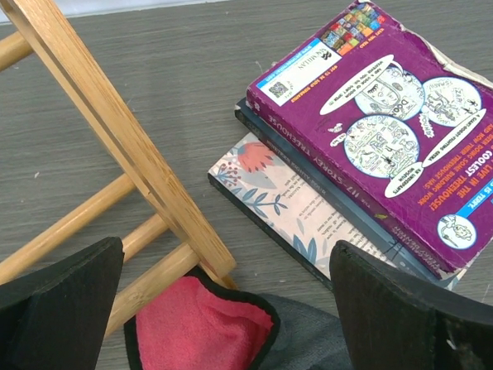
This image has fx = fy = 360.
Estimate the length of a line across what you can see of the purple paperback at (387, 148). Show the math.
Actual span ≈ 13.0 cm
Edges: (347, 193), (462, 67)
Apparent span = √((462 − 347)² + (193 − 67)²) = 171 px
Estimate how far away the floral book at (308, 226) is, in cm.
28.6
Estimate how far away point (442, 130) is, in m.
0.251
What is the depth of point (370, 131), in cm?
25.8
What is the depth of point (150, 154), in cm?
14.9
